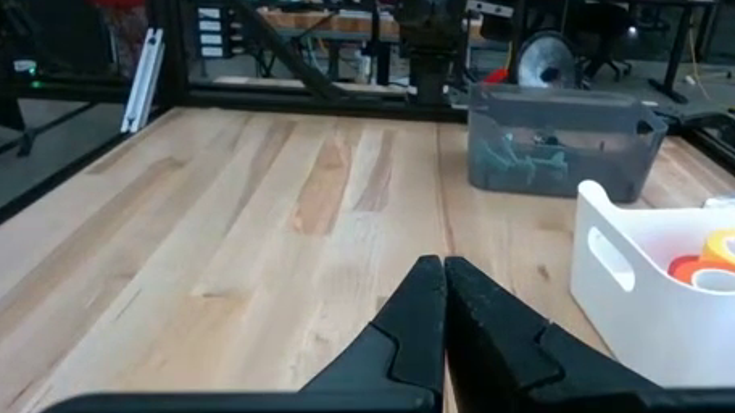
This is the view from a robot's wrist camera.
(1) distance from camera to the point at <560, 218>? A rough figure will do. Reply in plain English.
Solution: The camera sees the point at <560, 218> at a depth of 49 centimetres.
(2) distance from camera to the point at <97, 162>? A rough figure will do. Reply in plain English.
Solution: The camera sees the point at <97, 162> at a depth of 58 centimetres.
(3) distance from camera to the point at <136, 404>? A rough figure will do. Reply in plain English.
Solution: The camera sees the point at <136, 404> at a depth of 4 centimetres.
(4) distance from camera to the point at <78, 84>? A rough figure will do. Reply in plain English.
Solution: The camera sees the point at <78, 84> at a depth of 79 centimetres.
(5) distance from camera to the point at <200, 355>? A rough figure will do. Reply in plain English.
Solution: The camera sees the point at <200, 355> at a depth of 32 centimetres.
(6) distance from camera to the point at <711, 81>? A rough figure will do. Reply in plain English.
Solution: The camera sees the point at <711, 81> at a depth of 376 centimetres.
